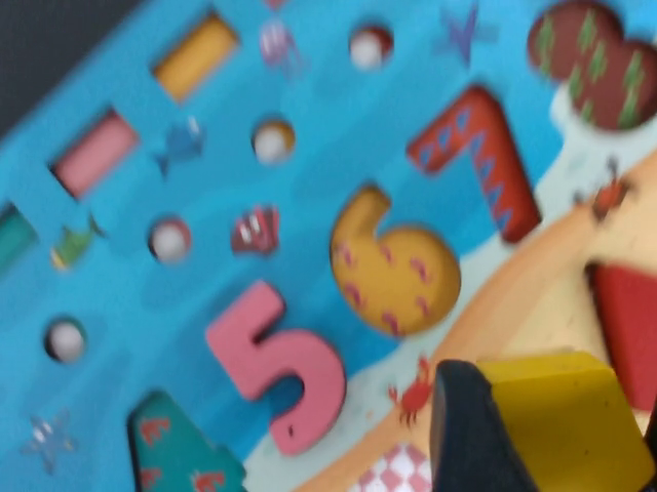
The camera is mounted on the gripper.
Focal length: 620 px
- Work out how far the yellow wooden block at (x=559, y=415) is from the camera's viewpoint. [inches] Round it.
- about 4 inches
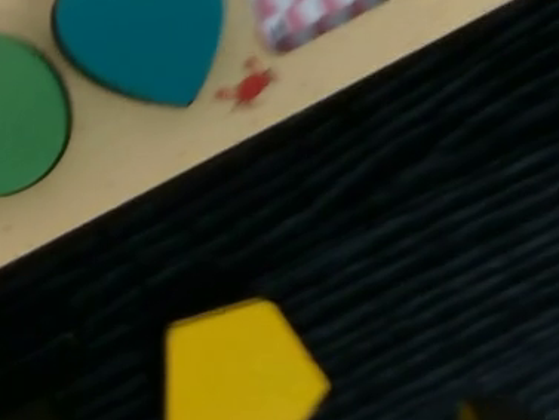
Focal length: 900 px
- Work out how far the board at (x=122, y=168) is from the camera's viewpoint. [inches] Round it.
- about 8 inches
